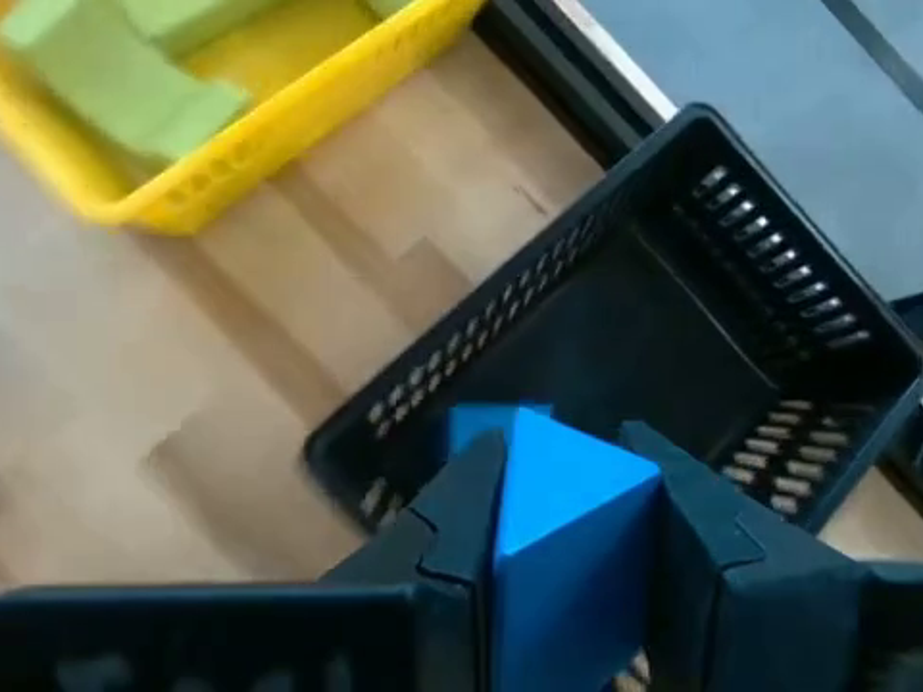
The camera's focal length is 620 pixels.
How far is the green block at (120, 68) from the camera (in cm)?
18.6
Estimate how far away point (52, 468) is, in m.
0.178
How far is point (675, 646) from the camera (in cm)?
7.0
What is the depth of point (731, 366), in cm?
23.0
